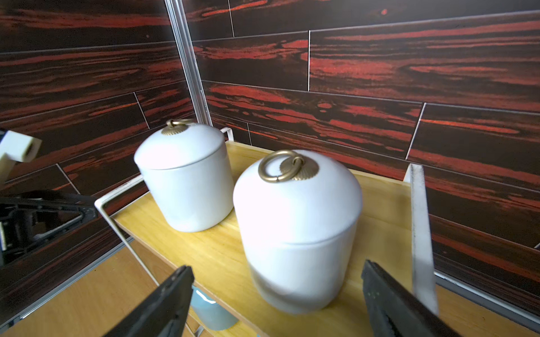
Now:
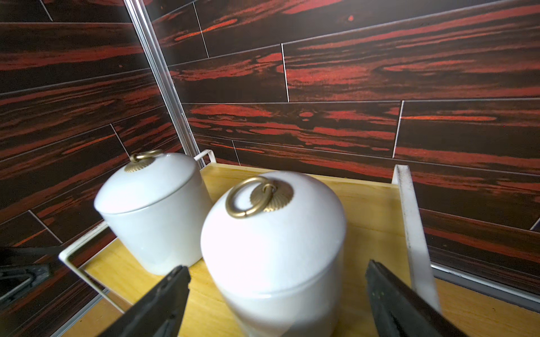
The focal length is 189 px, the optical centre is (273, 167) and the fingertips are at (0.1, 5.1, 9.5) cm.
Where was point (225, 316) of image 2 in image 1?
[239, 272]
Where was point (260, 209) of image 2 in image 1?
[289, 177]
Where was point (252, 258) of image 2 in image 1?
[280, 216]
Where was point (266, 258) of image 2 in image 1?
[291, 218]
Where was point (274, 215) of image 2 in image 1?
[301, 183]
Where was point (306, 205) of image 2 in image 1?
[329, 180]
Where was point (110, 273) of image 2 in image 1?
[137, 225]
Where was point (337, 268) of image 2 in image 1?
[349, 240]
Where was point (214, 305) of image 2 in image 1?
[229, 262]
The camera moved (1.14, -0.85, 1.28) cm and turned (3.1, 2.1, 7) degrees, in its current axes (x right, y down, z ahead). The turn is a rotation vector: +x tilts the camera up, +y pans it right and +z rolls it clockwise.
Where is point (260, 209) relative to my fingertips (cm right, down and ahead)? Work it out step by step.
Same point in image 1: (289, 177)
Lens distortion: small
Corrected for the turn = (289, 177) rotated by (-3.1, -2.1, -7) degrees = (284, 186)
Parallax in x = 284 - 260 = 24 px
Pixels from centre = 284 - 273 = 11 px
Depth = (focal length × move right - pixels from centre × move ahead) / parallax = (189 × 1.14 - 11 × 1.28) / 24 = (215.46 - 14.08) / 24 = 201.38 / 24 = 8.4 cm
Right of the camera = (x - centre x) × depth / focal length = (260 - 273) × 8.4 / 189 = -0.6 cm
Down from the camera = (y - centre y) × depth / focal length = (209 - 167) × 8.4 / 189 = 1.9 cm
Offset = (right, down, depth) - fingertips = (-0.6, 1.9, 8.4) - (0.1, 5.1, 9.5) = (-0.7, -3.2, -1.1) cm
Would closing now pinch that exact spot? no
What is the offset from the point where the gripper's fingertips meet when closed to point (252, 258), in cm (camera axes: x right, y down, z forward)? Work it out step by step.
Same point in image 1: (280, 216)
Lens distortion: small, but non-square pixels can throw off triangulation
Depth ≈ 7.8 cm
Right of the camera ≈ -0.8 cm
Down from the camera ≈ 3.5 cm
Offset = (right, down, depth) - fingertips = (-0.8, 3.5, 7.8) - (0.1, 5.1, 9.5) = (-0.9, -1.6, -1.7) cm
Would closing now pinch that exact spot? no
